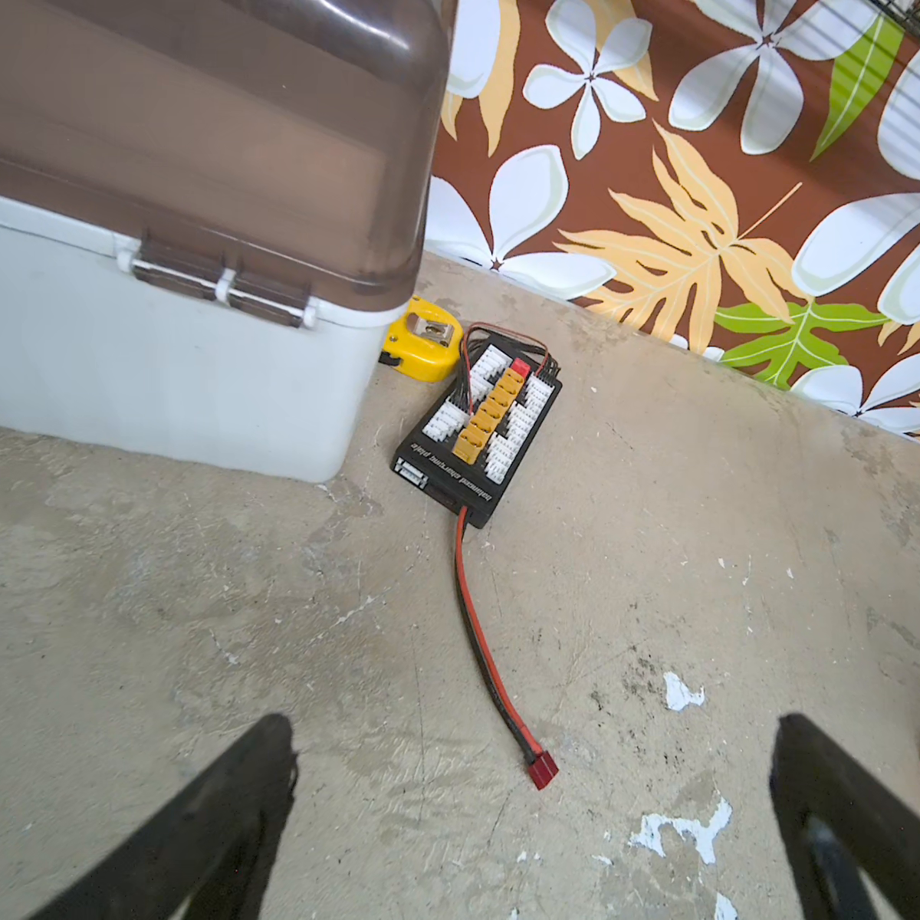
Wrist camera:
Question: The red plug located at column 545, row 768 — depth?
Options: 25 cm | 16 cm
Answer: 25 cm

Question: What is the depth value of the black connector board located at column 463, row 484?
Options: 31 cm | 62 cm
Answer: 31 cm

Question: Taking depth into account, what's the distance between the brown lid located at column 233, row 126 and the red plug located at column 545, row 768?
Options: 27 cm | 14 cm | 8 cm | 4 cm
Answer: 27 cm

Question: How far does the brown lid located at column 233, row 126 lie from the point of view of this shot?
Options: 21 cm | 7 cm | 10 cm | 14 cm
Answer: 14 cm

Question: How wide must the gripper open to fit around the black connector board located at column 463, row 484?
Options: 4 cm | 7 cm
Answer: 7 cm

